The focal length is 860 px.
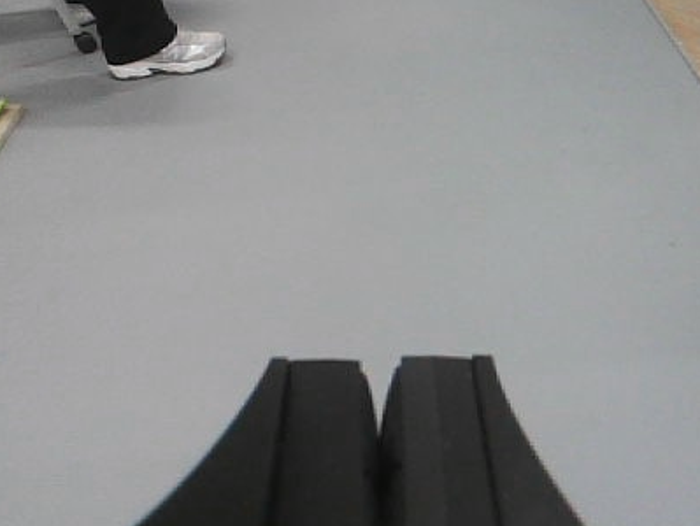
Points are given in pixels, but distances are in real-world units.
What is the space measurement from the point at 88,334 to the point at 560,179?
89.0cm

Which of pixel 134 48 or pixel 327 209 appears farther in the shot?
pixel 134 48

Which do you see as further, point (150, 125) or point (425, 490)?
point (150, 125)

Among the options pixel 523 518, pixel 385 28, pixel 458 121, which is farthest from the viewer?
pixel 385 28

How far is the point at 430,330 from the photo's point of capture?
4.501ft

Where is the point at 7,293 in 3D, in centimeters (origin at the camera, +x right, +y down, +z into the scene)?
(-59.4, 5.1, 155.6)

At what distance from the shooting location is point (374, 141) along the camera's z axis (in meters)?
1.815

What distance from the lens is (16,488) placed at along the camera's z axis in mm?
1232

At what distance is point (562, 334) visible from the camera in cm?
133.4

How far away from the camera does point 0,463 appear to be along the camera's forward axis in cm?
126.9

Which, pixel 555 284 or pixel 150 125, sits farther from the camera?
pixel 150 125

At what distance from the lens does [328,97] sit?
198.6 centimetres

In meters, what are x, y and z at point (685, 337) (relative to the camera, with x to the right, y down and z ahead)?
(0.500, 0.111, 1.303)

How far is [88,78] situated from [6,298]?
0.828 metres

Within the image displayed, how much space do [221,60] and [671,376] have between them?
138.8 centimetres

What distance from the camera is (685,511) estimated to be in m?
1.089

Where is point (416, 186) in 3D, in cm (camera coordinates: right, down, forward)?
(12.8, -14.7, 167.3)

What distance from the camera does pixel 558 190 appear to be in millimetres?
1621

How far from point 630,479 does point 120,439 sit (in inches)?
27.48

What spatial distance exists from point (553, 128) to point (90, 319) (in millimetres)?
977

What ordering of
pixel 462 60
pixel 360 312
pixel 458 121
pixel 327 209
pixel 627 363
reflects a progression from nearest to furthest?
pixel 627 363 → pixel 360 312 → pixel 327 209 → pixel 458 121 → pixel 462 60

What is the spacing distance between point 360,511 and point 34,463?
125.5 centimetres

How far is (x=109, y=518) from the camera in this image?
1175 mm
